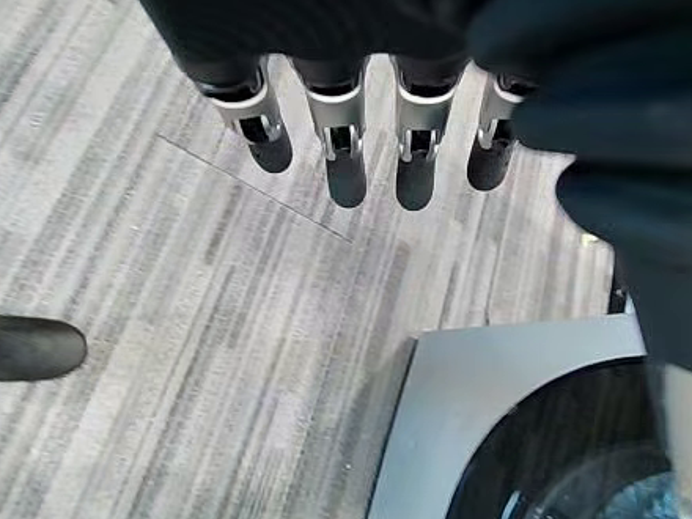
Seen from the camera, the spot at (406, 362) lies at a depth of 74 cm.
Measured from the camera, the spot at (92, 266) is 57 cm away.
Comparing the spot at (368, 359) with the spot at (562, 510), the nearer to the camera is the spot at (562, 510).
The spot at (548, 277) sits 92 cm from the camera.
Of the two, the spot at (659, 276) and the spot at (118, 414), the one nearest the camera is the spot at (659, 276).
